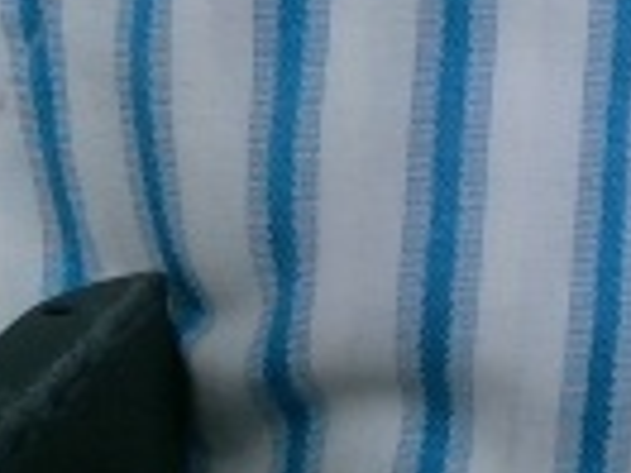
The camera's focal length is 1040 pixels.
- Tell me how far into the scene the spot at pixel column 356, row 150 sits, measured from the camera. Report lengths in centimetres. No need to be exact.
= 9
- 4.2 cm — is the spot at pixel column 117, row 207 closer than that to the camera? Write 1 for yes and 0 for no.
= 0
- What's the depth of the spot at pixel column 403, row 140 in this frame, in centimetres? No need to be exact.
= 8
- The spot at pixel column 83, row 312 is how far from the camera, in centimetres? No need to be exact.
= 8
- What's the depth of the spot at pixel column 403, row 169 in this frame, in centimetres? No need to be exact.
= 8
- What is the depth value of the spot at pixel column 188, row 212, in centimetres? No need to be exact.
= 9
- Let me check the distance from the spot at pixel column 188, row 212 to the spot at pixel column 403, row 169. Report lengths in centimetres. No need to be exact.
= 2
